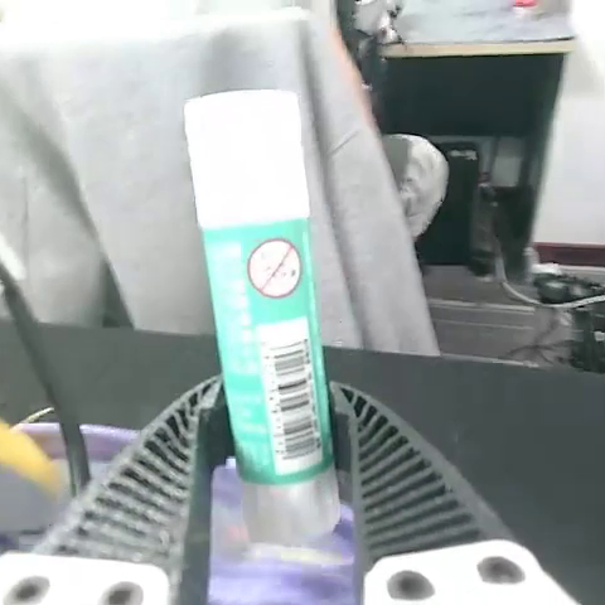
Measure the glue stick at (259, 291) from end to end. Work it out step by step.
Physical span ≈ 9.3 cm
Endpoints: (239, 92), (285, 543)
Span in the image = sqrt((285 - 239)^2 + (543 - 92)^2) = 453 px
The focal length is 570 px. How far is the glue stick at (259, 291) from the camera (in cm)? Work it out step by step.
Distance from the camera = focal length * physical span / span in the image = 570 * 9.3 / 453 = 11.7 cm
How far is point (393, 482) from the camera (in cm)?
9.6
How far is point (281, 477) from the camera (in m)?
0.121
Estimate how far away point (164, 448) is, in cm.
10.3
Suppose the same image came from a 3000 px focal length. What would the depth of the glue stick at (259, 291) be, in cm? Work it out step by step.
Distance from the camera = focal length * physical span / span in the image = 3000 * 9.3 / 453 = 61.6 cm
